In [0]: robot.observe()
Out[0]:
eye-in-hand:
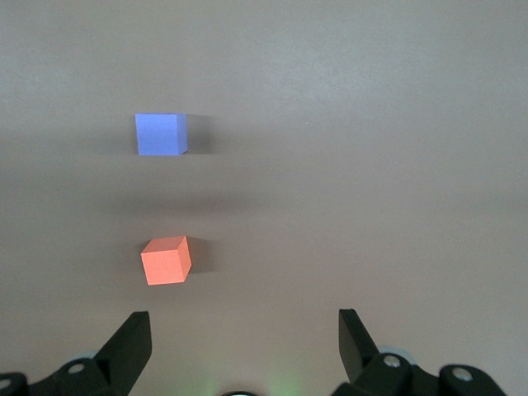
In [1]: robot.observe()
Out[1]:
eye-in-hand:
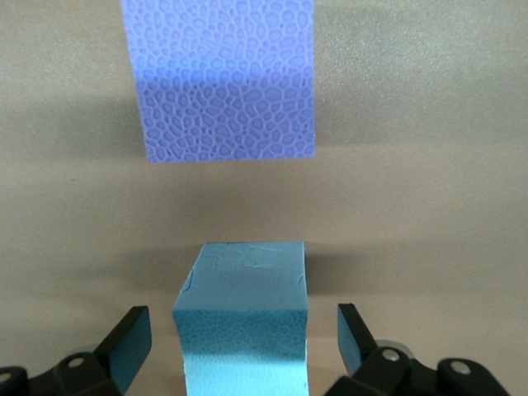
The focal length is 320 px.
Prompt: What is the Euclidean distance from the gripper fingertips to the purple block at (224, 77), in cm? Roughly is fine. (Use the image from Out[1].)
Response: 12 centimetres

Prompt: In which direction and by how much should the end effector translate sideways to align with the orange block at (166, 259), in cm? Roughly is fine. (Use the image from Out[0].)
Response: 15 centimetres to the left

